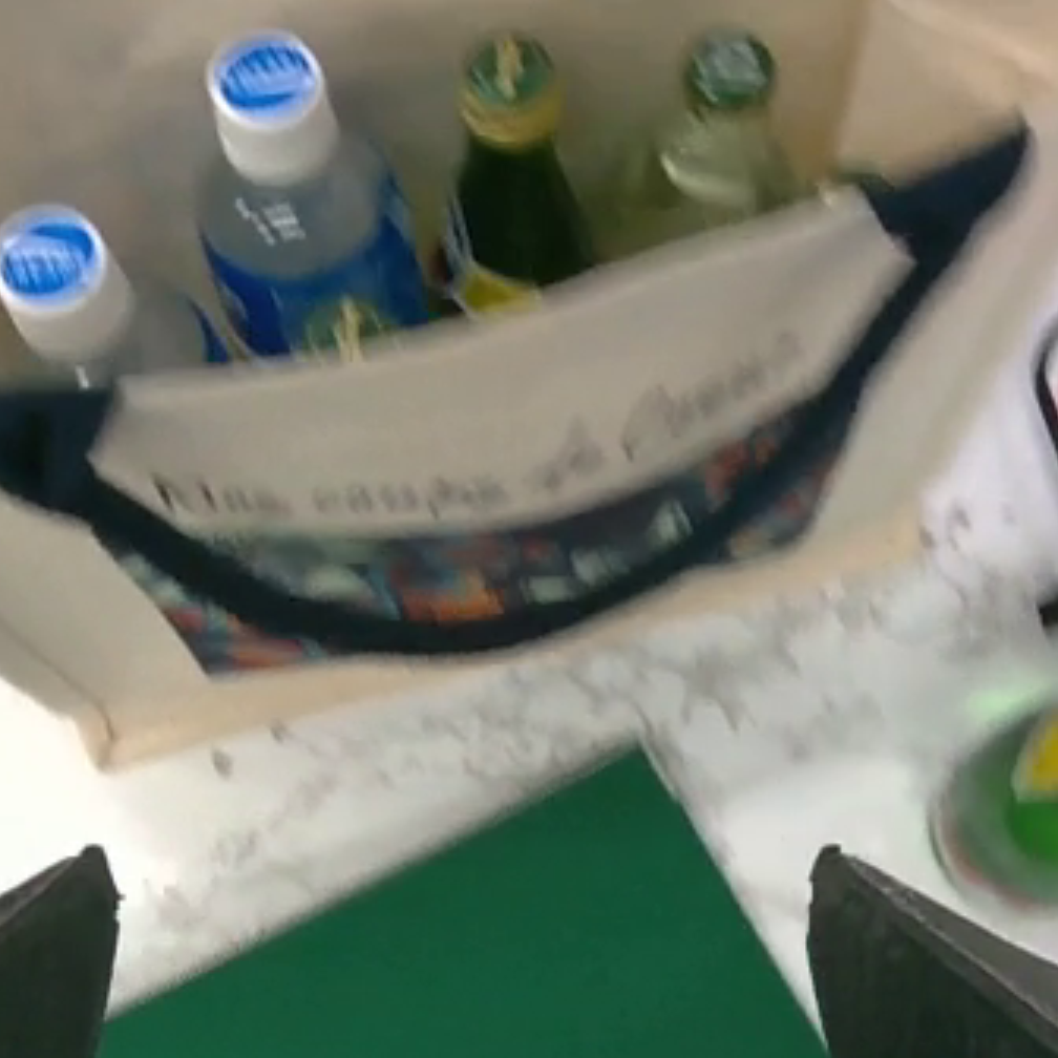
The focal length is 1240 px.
<question>Is the blue label seen at column 266, row 77 wider than what fits between fingers that open to 0.012 metres? Reply YES or NO.</question>
<answer>YES</answer>
<question>Moving the Chang bottle seen at column 517, row 234 toward the dark strap handle seen at column 26, row 439: up or down, as seen in the picture?</question>
<answer>Down</answer>
<question>In terms of distance from the camera, is the Chang bottle seen at column 517, row 234 closer or farther than the dark strap handle seen at column 26, row 439?</question>
<answer>Farther</answer>
